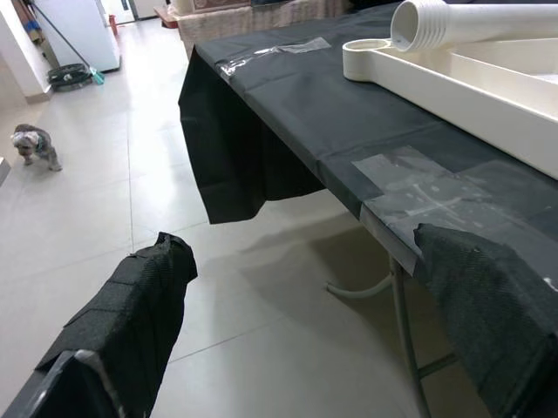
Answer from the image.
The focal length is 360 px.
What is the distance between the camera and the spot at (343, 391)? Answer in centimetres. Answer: I'd estimate 81.6 centimetres.
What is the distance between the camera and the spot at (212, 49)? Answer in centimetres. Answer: I'd estimate 65.1 centimetres.
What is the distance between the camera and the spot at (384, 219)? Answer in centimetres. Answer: I'd estimate 23.7 centimetres.
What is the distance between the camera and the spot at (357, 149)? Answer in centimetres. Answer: I'd estimate 30.6 centimetres.
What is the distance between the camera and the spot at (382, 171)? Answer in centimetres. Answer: I'd estimate 27.6 centimetres.
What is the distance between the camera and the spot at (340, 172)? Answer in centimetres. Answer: I'd estimate 28.5 centimetres.
